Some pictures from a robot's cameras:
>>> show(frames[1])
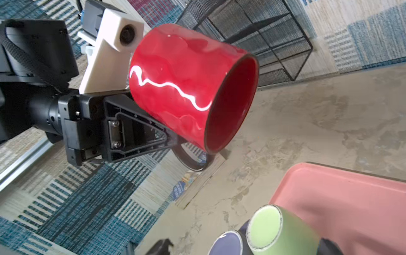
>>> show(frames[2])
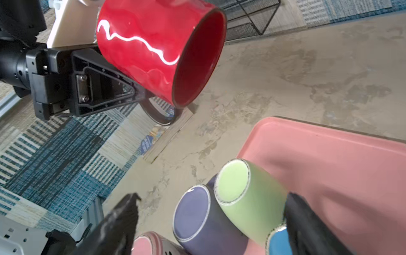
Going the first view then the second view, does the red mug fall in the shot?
No.
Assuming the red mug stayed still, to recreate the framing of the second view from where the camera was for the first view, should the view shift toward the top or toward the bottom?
Toward the bottom.
